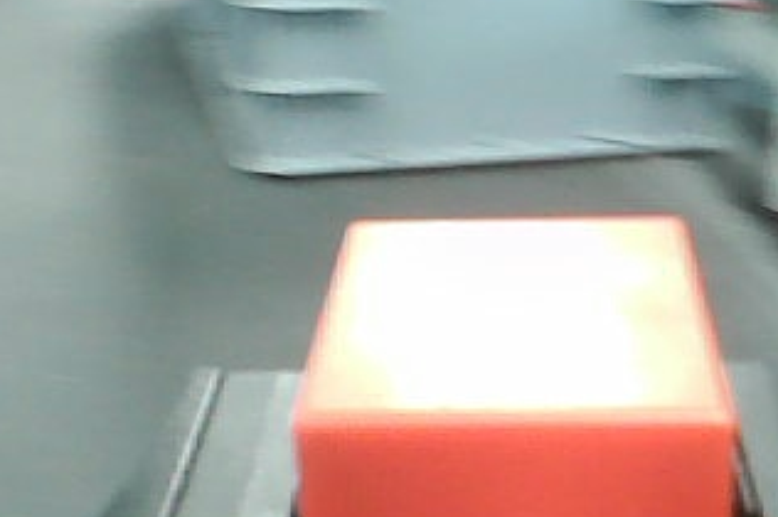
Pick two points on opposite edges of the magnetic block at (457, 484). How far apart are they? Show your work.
True size ≈ 3.2 cm
Opposite edges: (297, 488), (743, 478)
Size in pixels = √((743 - 297)² + (488 - 478)²) = 446 px
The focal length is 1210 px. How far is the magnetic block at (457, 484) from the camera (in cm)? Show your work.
Depth = focal length × true size / size in pixels = 1210 × 3.2 / 446 = 8.7 cm
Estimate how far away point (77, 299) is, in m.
0.72
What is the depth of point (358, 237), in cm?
11.3
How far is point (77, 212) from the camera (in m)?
0.84
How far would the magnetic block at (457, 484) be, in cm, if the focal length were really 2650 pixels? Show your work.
Depth = focal length × true size / size in pixels = 2650 × 3.2 / 446 = 19.0 cm
